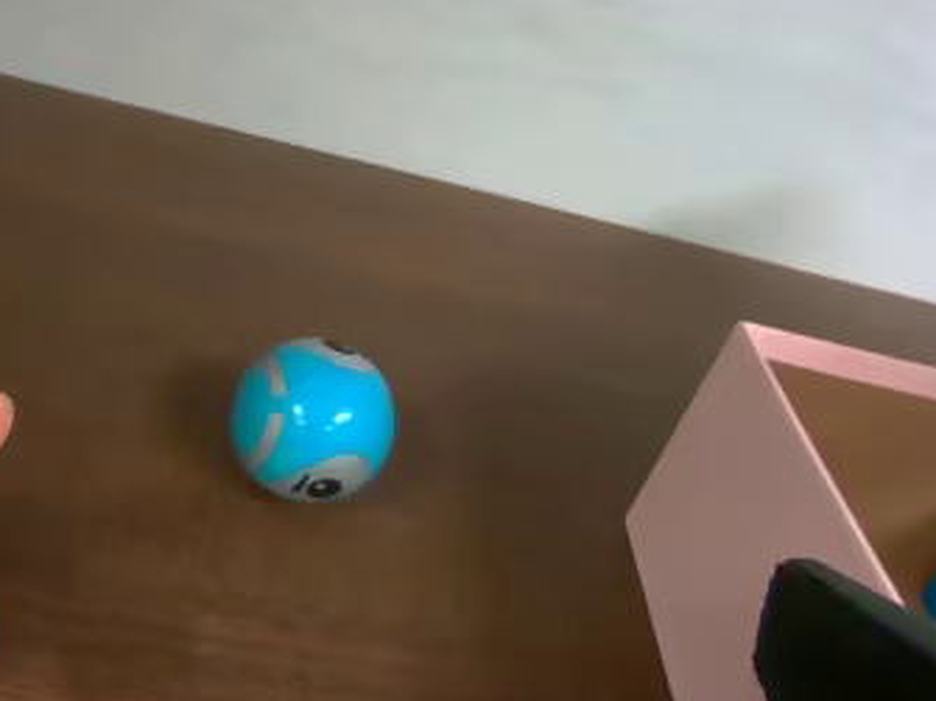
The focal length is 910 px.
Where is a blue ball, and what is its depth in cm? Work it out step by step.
Pixel: (314, 420)
Edges: (312, 339), (312, 501)
Size in pixels = 501 - 339 = 162 px
Physical size: about 5.7 cm
Distance = focal length * physical size / size in pixels = 910 * 5.7 / 162 = 32.0 cm
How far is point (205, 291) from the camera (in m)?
0.445
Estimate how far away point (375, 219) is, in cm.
55.4
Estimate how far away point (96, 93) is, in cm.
60.7
